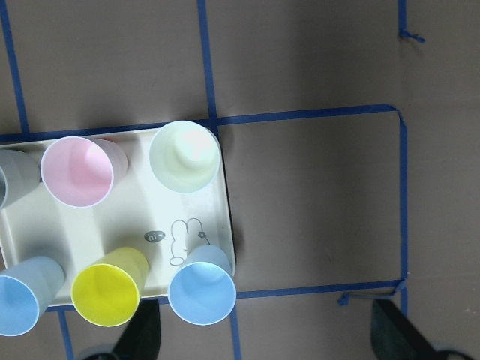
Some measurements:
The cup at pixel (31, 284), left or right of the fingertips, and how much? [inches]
10.0 left
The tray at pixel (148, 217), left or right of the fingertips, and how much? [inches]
5.4 left
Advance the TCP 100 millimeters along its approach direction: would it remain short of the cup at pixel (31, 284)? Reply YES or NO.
YES
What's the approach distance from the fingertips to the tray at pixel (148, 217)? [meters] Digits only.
0.300
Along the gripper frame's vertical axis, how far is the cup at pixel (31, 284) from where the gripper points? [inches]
3.4 down
